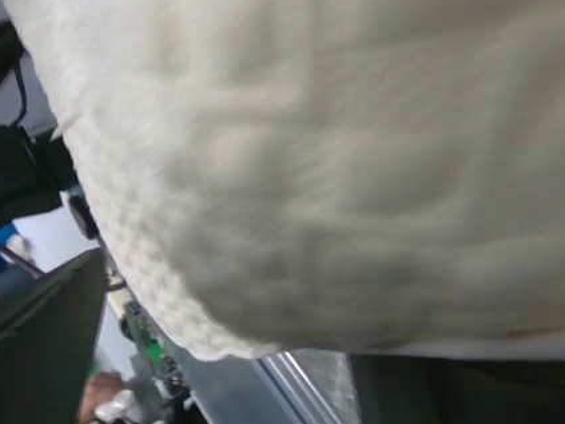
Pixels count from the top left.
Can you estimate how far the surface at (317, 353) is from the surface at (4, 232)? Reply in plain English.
About 2.765 metres, straight-line.
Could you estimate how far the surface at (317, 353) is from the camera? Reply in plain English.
0.341 metres, roughly.
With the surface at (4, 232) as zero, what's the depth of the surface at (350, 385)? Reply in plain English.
Close to -2.347 metres.
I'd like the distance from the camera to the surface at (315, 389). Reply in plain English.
Close to 0.372 metres.
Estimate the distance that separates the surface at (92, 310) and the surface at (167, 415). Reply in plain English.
Around 1.063 metres, point to point.
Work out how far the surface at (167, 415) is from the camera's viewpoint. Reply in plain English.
Close to 1.097 metres.
